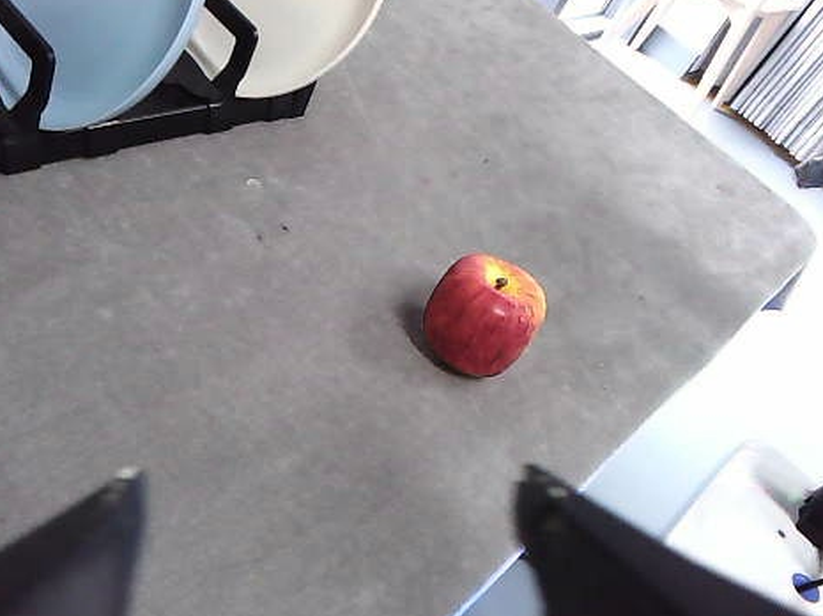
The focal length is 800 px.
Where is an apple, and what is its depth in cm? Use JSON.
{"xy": [484, 314], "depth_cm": 47.2}
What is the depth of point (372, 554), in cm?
40.8
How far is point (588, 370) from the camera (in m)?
0.572
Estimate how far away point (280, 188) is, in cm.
57.3
